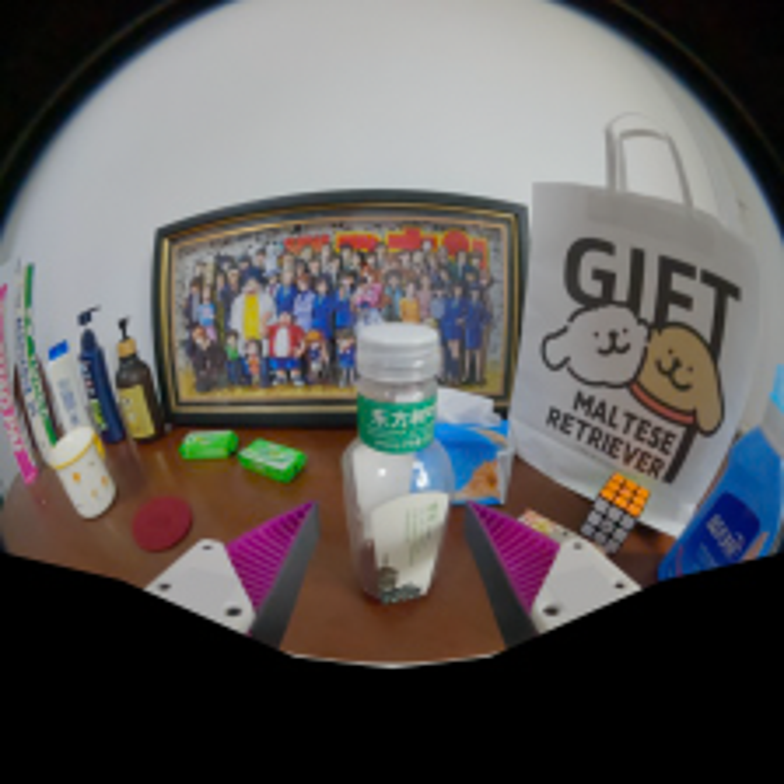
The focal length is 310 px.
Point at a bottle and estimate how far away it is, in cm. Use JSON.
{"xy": [397, 481], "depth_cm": 14.7}
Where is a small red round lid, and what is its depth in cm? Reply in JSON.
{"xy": [159, 523], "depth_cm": 23.4}
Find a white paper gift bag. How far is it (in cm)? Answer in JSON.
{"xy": [642, 316], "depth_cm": 20.8}
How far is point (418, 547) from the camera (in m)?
0.163
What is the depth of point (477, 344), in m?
0.440
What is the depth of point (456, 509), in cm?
30.1
